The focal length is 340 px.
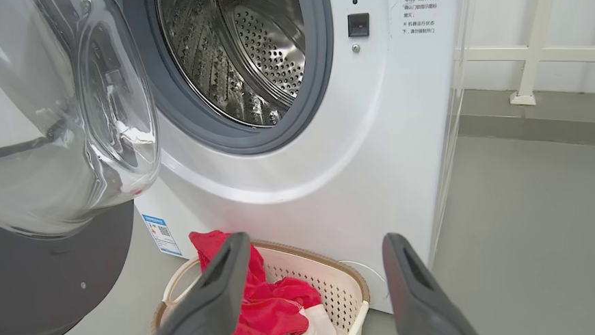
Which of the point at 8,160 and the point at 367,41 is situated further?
the point at 367,41

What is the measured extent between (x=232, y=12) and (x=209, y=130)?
313 mm

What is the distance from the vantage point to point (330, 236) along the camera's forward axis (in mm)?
487

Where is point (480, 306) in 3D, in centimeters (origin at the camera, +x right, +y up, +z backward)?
(30.0, -22.8, -53.2)

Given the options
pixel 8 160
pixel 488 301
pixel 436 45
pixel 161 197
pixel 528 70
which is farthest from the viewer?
pixel 528 70

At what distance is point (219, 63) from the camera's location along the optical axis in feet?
2.308

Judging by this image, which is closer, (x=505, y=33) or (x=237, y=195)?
(x=237, y=195)

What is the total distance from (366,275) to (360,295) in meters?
0.059

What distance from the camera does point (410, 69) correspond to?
1.058 feet

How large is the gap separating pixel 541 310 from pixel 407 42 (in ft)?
1.600

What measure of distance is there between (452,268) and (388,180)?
330mm

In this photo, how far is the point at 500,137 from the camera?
0.965m

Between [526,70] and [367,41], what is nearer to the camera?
[367,41]

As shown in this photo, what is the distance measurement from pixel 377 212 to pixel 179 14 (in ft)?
1.628

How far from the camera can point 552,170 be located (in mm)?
809

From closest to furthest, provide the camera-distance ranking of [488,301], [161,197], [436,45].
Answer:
1. [436,45]
2. [488,301]
3. [161,197]

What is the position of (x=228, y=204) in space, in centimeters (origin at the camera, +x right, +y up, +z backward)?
(-11.4, -6.2, -55.2)

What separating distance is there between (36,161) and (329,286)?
1.304 feet

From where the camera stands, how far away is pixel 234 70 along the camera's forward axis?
28.57 inches

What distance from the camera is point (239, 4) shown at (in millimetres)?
692

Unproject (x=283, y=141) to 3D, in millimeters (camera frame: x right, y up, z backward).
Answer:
(-19, 34, -456)

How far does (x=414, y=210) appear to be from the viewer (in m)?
0.400

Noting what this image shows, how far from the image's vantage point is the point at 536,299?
0.527 meters
